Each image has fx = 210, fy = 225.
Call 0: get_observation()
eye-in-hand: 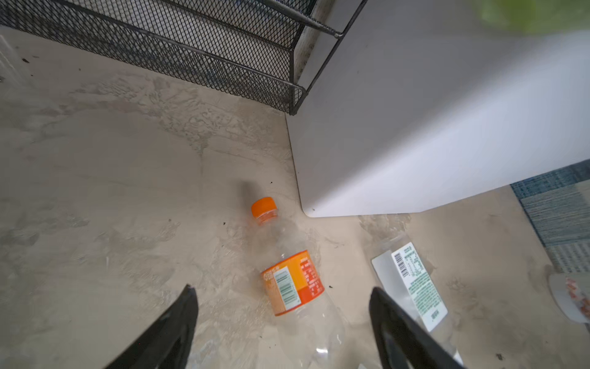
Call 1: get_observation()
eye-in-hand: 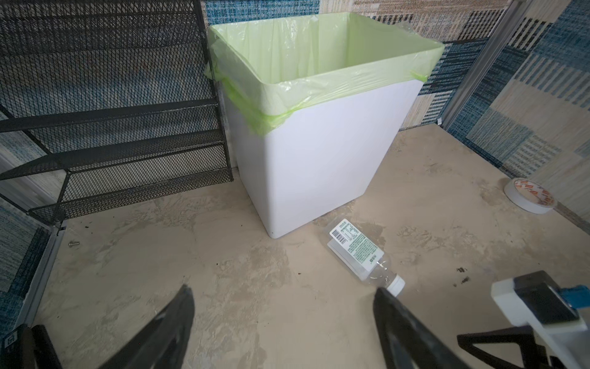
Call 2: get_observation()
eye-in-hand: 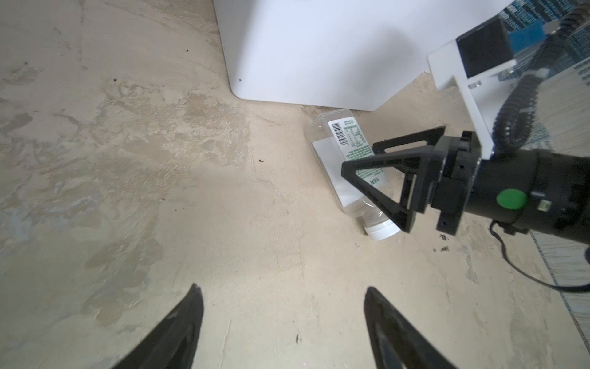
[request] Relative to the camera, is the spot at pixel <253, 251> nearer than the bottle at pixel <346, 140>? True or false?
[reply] True
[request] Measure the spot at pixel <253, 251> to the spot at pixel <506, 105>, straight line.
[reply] Approximately 22.5 centimetres
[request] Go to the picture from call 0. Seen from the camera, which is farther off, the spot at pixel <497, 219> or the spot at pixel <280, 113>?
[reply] The spot at pixel <497, 219>
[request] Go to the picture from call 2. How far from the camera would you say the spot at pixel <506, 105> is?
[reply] Approximately 14.4 centimetres
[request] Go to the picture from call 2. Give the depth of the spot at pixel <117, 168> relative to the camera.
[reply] Approximately 17.7 centimetres
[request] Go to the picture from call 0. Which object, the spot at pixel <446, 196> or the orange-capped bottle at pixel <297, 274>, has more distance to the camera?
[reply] The spot at pixel <446, 196>
